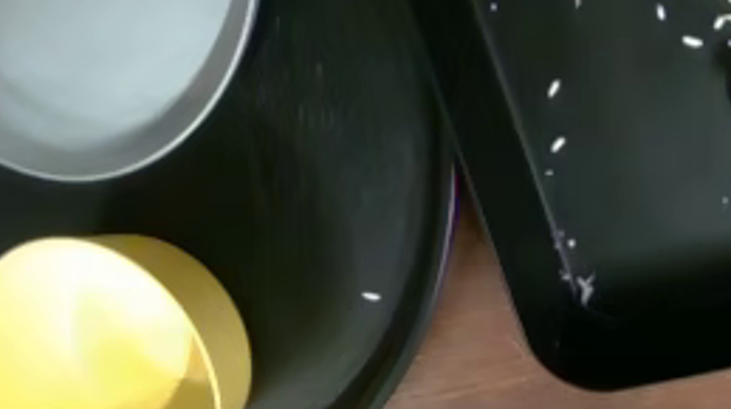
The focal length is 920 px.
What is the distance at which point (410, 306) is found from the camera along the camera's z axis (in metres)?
0.34

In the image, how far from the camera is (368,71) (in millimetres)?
336

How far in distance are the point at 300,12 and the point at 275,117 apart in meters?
0.04

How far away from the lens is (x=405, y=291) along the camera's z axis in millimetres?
351

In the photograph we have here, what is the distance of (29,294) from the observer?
385 mm

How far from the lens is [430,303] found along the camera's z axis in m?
0.33

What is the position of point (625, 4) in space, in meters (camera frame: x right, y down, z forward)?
(0.086, -0.066, 0.296)

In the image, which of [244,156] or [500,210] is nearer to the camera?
[500,210]

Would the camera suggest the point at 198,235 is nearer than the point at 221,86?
No

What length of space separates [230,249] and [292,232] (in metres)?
0.03

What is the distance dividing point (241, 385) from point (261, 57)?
5.12 inches

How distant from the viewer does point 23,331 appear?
393 millimetres

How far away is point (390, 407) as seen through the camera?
37.4 centimetres

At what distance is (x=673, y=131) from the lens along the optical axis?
11.83 inches

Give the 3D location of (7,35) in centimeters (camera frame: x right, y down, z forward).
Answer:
(-14.9, -7.1, 38.9)

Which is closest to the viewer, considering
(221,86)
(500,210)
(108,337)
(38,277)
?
(500,210)

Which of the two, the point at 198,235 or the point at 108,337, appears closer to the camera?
the point at 198,235

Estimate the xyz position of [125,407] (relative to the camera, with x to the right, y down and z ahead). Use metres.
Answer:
(-0.105, 0.089, 0.413)

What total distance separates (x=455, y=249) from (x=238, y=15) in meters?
0.12

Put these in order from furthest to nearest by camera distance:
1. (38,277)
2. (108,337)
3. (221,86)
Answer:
(108,337)
(38,277)
(221,86)

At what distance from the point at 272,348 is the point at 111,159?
0.331 feet

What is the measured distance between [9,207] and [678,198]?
0.29 m

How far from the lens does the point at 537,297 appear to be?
1.025ft
